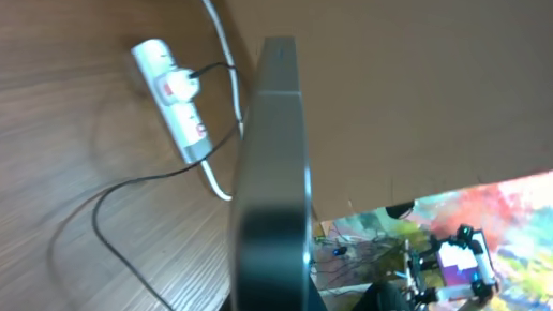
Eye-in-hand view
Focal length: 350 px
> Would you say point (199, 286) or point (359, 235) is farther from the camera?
Point (359, 235)
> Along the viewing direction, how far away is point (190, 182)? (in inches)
About 22.5 in
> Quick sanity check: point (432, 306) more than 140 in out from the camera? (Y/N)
N
